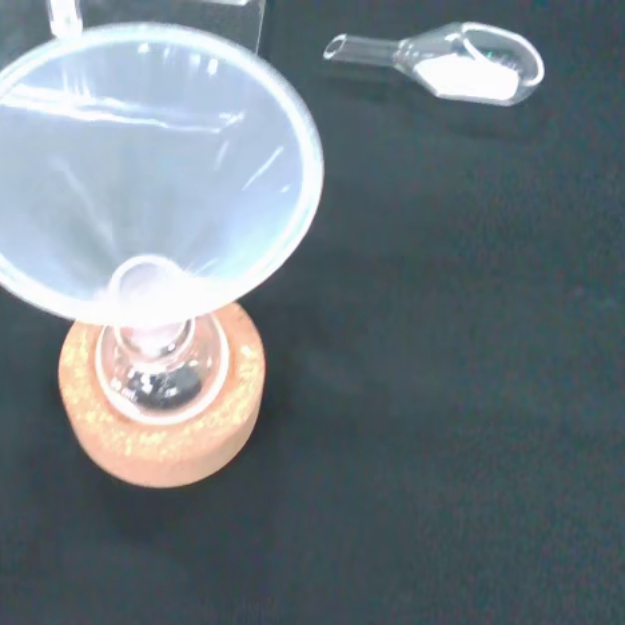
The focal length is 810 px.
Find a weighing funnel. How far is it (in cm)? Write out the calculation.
Location: (450, 64)
Edge pixels: (328, 46), (544, 71)
Size in the image = sqrt((544 - 328)^2 + (71 - 46)^2) = 217 px
Physical size ≈ 10.8 cm
Distance = focal length * physical size / size in the image = 810 * 10.8 / 217 = 40.3 cm
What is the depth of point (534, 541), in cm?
30.8
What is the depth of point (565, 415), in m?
0.333
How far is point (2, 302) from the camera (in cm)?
36.1
